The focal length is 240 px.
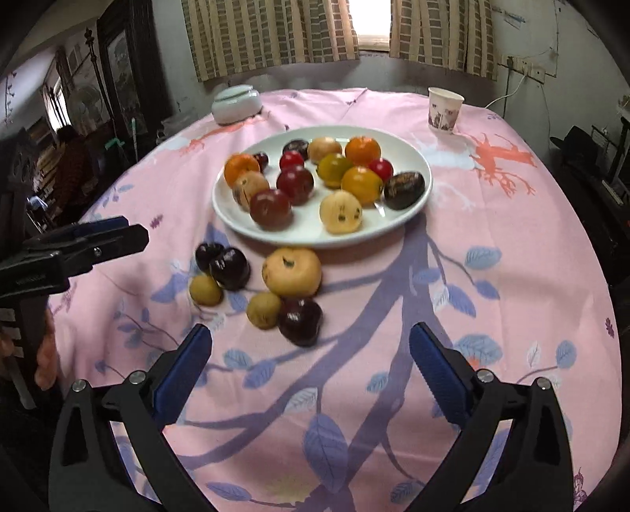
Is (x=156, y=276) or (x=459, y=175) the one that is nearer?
(x=156, y=276)

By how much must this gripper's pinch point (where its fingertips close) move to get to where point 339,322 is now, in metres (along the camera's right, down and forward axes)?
(0.020, 0.012, 0.047)

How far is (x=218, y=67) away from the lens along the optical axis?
3.009 ft

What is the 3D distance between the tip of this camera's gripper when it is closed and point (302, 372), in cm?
4.9

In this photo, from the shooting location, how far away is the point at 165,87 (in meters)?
1.14

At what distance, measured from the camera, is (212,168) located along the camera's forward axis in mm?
365

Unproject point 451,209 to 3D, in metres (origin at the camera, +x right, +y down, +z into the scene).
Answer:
(0.156, -0.053, 0.233)

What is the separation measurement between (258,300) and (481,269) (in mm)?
192

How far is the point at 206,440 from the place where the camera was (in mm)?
119

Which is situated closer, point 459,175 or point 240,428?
point 240,428

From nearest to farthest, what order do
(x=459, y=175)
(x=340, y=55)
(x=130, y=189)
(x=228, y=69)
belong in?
(x=459, y=175), (x=130, y=189), (x=340, y=55), (x=228, y=69)

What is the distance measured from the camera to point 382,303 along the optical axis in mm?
181

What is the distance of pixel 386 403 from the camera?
0.429 feet

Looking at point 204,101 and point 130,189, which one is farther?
point 204,101

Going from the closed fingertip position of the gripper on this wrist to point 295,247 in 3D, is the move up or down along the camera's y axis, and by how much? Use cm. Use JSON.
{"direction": "up", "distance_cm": 4.5}

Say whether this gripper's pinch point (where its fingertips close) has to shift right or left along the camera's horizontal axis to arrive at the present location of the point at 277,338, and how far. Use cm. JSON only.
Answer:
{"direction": "left", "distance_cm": 2.6}

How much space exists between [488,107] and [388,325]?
3.924 feet

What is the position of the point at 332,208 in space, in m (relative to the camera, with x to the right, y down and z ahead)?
(0.018, -0.043, 0.206)

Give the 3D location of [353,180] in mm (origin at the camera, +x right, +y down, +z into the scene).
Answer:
(42, -76, 229)

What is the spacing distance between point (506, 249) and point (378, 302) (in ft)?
0.49

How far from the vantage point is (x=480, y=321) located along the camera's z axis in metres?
0.15

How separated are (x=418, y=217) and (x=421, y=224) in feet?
0.04

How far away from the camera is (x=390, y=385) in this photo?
5.46 inches

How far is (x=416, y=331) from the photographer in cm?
10.3

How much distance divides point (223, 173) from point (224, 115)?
0.38 meters

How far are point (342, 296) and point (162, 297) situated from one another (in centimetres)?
17.3

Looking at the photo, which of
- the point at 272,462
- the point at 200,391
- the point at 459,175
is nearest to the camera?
the point at 272,462
